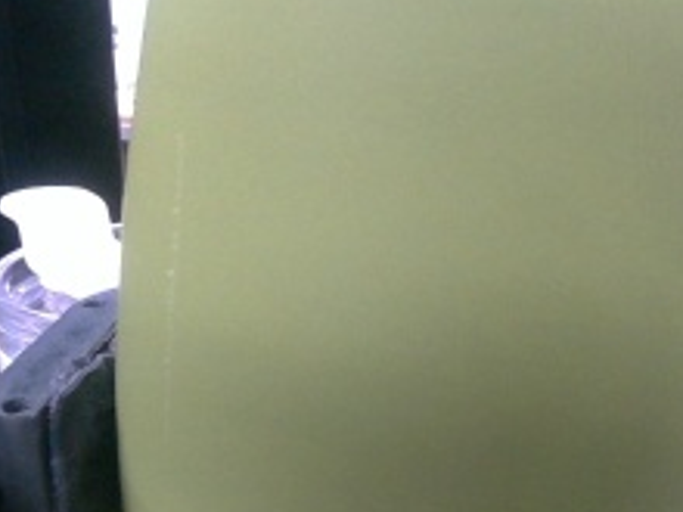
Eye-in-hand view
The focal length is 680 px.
closer one (the green bottle at (439, 274), the point at (69, 10)) ... The green bottle at (439, 274)
the point at (495, 336) vs the point at (60, 293) nearer ... The point at (495, 336)
greater camera distance (the point at (4, 494), the point at (100, 79)) ... The point at (100, 79)
the point at (82, 212) camera depth ... 0.233 metres
depth of the point at (523, 473) ... 0.057 metres
Euclidean the green bottle at (439, 274)–the point at (495, 336) ... 0.007 metres
